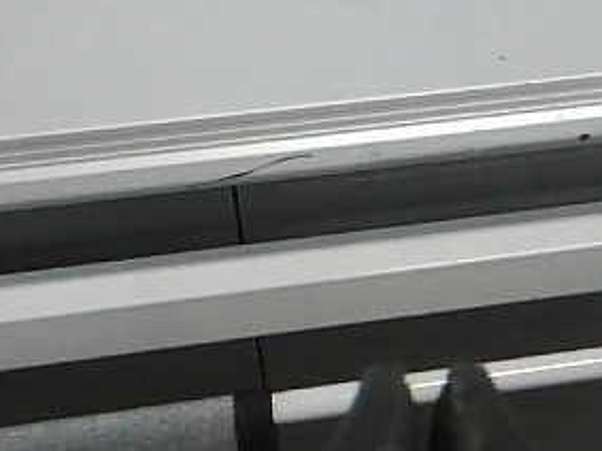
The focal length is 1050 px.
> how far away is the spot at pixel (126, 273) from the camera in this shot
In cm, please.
30.3 cm
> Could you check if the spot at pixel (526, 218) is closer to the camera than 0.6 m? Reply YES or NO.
YES
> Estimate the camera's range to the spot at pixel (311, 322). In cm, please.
30.8 cm
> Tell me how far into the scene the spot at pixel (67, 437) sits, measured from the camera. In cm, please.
33.3 cm
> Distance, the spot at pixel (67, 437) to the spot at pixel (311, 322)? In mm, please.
84 mm
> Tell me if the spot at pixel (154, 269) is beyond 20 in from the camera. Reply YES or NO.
NO
